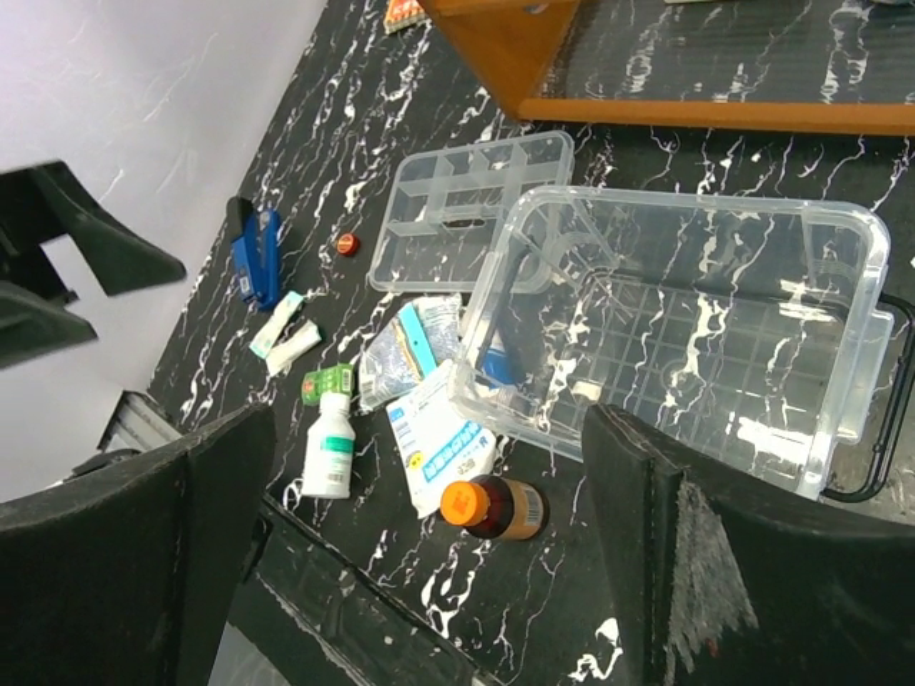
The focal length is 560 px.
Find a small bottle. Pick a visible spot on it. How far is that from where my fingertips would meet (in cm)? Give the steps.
Where the fingertips would meet: pixel (427, 411), depth ≈ 14.9 cm
Small bottle: pixel (493, 506), depth ≈ 37.6 cm
Ahead = object depth − fingertip depth = 37.6 − 14.9 = 22.7 cm
Right of the fingertips ≈ 3.2 cm
Down from the fingertips ≈ 8.9 cm
Straight-line distance = √(ahead² + right² + down²) = √(22.7² + 3.2² + 8.9²) = 24.6 cm
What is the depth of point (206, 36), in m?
0.78
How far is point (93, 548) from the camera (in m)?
0.07
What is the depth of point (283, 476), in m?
0.61
